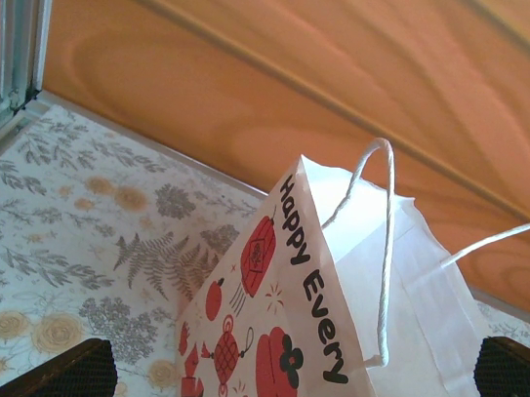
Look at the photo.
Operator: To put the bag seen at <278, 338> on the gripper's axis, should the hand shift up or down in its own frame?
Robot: down
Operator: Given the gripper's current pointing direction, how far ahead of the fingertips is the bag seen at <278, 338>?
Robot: 10.8 cm
